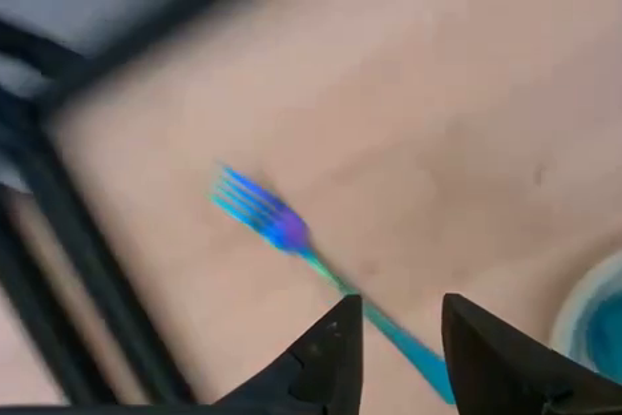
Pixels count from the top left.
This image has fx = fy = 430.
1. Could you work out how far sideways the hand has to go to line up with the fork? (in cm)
7.9 centimetres left.
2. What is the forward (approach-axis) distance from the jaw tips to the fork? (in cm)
Approximately 14.4 centimetres.
